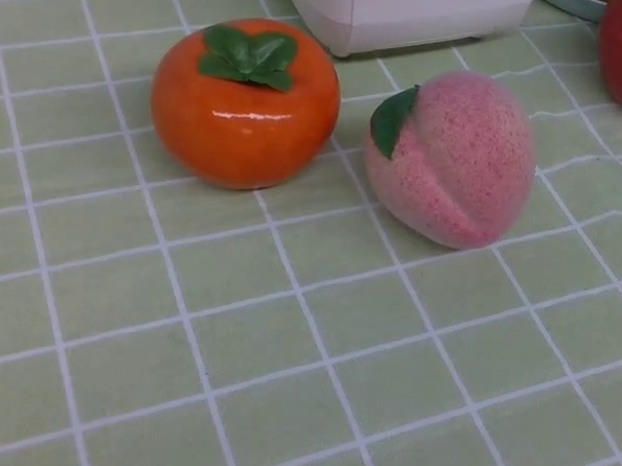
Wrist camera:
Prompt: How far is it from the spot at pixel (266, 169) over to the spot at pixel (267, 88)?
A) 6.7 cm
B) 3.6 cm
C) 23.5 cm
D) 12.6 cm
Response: B)

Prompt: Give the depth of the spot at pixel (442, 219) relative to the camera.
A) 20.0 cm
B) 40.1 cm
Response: B)

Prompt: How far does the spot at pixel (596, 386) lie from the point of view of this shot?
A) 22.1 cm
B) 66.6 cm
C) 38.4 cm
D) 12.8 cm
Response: C)

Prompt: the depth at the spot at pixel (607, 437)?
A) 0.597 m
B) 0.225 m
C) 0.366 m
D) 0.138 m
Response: C)

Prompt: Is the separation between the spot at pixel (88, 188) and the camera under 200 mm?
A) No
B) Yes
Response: A)

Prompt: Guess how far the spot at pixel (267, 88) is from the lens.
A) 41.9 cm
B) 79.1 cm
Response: A)

